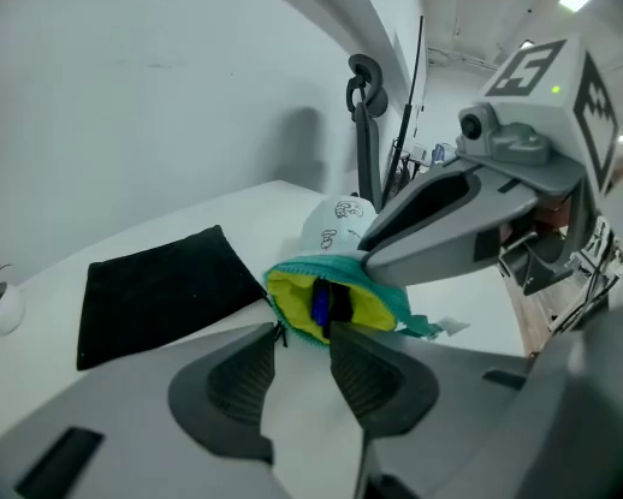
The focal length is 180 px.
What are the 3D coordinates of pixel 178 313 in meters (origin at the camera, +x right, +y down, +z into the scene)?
(-0.127, 0.064, 0.147)

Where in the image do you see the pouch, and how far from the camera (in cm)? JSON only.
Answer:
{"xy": [374, 310], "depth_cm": 12.9}

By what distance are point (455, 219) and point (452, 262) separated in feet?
0.07

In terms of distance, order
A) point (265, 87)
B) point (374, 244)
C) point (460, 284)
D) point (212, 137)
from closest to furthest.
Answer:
point (374, 244) → point (460, 284) → point (212, 137) → point (265, 87)

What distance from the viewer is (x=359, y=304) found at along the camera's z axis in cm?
14.0

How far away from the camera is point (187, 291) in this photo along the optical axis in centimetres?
16.7

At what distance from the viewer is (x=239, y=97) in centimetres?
34.5

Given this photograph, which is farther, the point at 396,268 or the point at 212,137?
the point at 212,137

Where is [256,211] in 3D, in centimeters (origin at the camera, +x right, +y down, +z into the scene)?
(-10.6, -7.5, 33.8)

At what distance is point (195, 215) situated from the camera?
0.963ft

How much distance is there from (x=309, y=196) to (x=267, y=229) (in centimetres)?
18.1

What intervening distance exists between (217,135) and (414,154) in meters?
3.07

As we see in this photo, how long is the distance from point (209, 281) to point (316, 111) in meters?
0.75

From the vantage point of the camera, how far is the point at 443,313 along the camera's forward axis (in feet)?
0.63

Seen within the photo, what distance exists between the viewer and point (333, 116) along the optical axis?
73.1 centimetres

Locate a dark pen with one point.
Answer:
(322, 306)

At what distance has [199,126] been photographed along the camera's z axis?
0.30 m

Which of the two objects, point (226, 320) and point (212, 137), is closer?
point (226, 320)

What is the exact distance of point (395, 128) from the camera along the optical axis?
190.2cm
